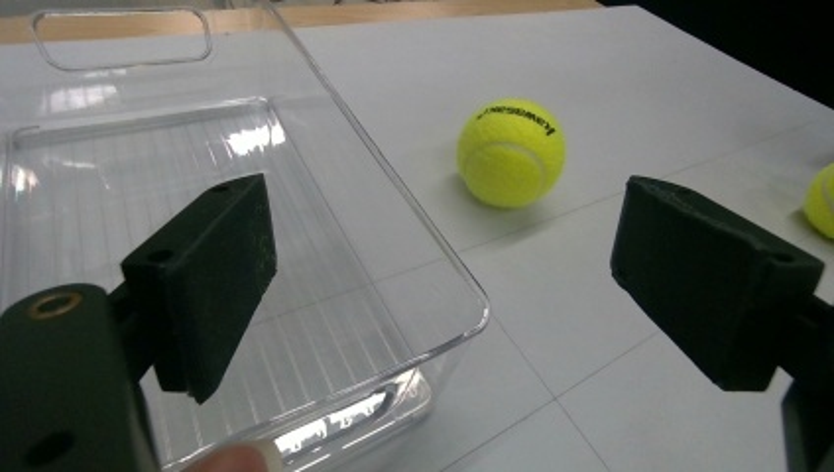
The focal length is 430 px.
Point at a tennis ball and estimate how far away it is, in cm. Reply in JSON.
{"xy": [510, 142], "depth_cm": 23.7}
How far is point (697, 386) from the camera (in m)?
0.216
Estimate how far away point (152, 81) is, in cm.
27.2
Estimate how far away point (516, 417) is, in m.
0.189
